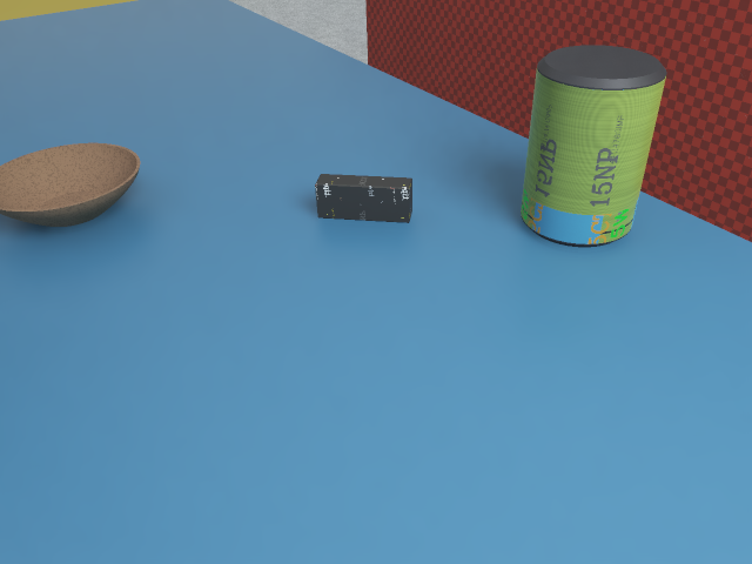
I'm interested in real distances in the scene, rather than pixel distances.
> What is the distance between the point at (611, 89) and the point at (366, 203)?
approx. 7 inches
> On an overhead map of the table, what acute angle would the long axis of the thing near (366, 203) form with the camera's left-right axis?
approx. 9°
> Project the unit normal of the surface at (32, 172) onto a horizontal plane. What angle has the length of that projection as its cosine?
approx. 43°
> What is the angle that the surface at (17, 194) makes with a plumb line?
approx. 49°
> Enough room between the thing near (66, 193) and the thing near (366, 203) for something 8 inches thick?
no
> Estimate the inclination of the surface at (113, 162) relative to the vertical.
approx. 43°
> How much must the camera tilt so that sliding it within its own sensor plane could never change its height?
approx. 55°
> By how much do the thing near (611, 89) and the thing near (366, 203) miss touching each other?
approx. 3 inches
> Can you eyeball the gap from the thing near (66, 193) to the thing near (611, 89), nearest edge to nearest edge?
approx. 11 inches
